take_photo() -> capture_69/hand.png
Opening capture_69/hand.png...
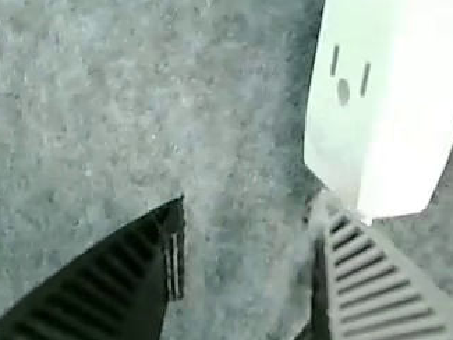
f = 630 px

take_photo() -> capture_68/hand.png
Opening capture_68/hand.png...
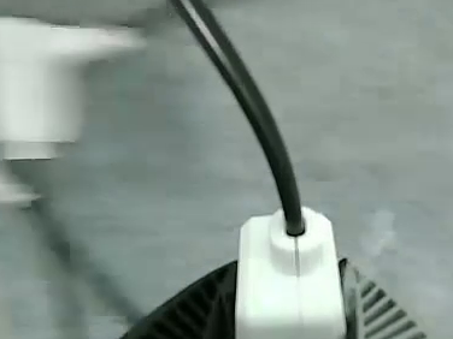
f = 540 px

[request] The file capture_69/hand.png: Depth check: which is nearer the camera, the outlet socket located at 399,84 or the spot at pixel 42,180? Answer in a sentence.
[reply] Weighing the outlet socket located at 399,84 against the spot at pixel 42,180 for camera distance, the nearer is the outlet socket located at 399,84.
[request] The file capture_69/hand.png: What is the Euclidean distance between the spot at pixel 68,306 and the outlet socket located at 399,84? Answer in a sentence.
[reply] The direct distance between the spot at pixel 68,306 and the outlet socket located at 399,84 works out to 2.7 inches.
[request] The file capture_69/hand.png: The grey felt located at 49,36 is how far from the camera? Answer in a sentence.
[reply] In camera coordinates, the grey felt located at 49,36 has a depth of 6.3 inches.
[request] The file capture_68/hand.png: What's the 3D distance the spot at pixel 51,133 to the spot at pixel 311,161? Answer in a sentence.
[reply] Measured point to point, the spot at pixel 51,133 and the spot at pixel 311,161 are 4.4 inches apart.
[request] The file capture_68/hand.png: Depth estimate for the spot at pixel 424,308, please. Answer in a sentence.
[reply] The camera is separated from the spot at pixel 424,308 by 7.8 inches.
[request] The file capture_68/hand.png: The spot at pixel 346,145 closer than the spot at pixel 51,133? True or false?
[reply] true
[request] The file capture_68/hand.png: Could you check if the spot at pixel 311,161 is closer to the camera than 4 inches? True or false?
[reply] false
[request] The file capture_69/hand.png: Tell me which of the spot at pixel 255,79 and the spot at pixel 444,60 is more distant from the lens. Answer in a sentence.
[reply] Of the spot at pixel 255,79 and the spot at pixel 444,60, the more distant from the viewpoint is the spot at pixel 255,79.
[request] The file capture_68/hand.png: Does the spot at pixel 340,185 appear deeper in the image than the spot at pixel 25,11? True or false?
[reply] false
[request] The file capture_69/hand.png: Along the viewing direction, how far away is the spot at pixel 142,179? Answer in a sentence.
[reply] The camera sees the spot at pixel 142,179 at a depth of 6.6 inches.
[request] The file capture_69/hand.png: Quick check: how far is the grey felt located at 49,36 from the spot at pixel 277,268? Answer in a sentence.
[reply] The actual distance between the grey felt located at 49,36 and the spot at pixel 277,268 is close to 3.4 inches.
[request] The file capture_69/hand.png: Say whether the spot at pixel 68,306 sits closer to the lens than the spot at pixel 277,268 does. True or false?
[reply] true
